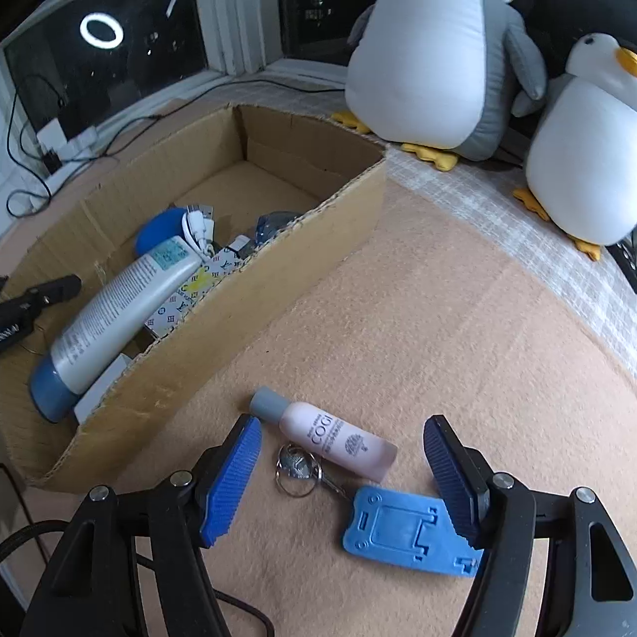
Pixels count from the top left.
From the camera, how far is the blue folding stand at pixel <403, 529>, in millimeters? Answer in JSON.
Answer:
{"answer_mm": 117}
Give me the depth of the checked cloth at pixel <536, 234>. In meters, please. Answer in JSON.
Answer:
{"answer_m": 0.213}
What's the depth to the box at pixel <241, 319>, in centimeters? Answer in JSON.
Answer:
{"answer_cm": 13.6}
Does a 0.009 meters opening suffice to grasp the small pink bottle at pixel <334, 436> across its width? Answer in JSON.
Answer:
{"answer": false}
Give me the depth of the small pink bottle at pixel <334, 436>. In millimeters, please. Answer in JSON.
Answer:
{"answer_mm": 128}
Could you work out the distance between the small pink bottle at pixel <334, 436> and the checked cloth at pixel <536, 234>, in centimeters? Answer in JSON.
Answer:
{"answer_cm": 23.5}
